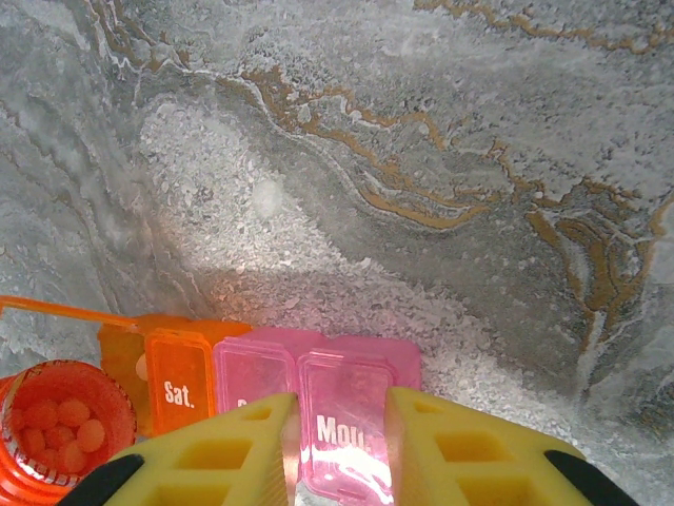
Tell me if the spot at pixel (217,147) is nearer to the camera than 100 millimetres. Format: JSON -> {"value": false}
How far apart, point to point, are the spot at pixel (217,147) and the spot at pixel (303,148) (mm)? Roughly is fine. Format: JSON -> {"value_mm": 35}
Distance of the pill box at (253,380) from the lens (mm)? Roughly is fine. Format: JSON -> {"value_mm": 111}
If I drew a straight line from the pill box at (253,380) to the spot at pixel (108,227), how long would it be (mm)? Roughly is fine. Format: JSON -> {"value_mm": 106}
